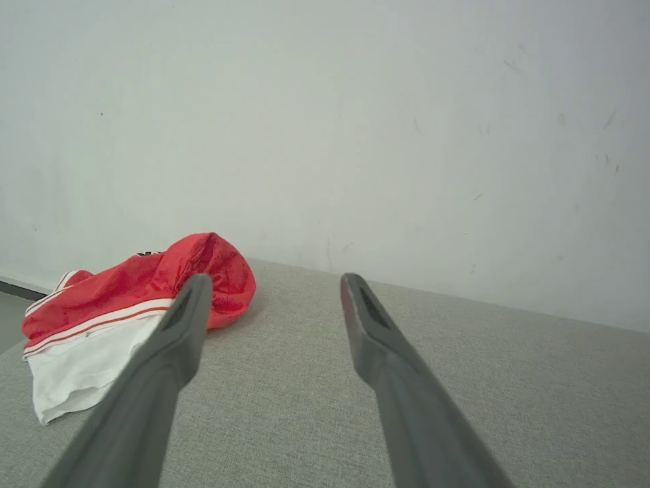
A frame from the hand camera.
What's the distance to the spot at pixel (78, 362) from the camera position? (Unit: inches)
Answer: 11.1 inches
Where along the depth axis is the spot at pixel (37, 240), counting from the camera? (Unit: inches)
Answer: 33.4 inches
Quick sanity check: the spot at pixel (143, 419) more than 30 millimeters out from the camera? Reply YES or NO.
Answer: YES
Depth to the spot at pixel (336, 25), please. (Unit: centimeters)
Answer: 51.5 centimeters
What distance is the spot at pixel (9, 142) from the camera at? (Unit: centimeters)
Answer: 73.4 centimeters
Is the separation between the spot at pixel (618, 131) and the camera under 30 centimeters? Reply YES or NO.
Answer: NO
